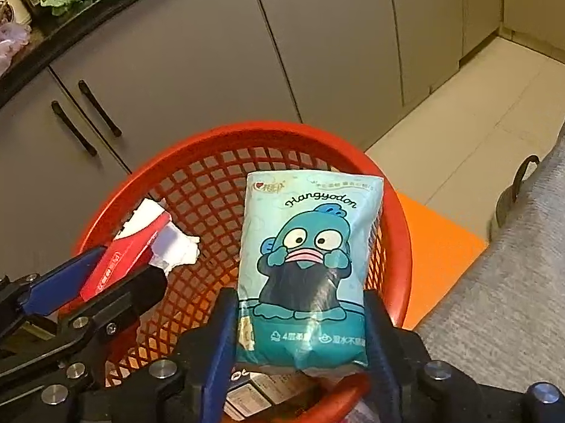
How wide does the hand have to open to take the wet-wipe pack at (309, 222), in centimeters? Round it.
around 4 centimeters
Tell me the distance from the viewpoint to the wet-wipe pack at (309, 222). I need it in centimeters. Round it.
around 12 centimeters
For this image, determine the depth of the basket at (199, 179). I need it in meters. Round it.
around 0.27 meters
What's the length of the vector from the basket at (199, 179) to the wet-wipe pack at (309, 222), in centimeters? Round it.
around 17 centimeters
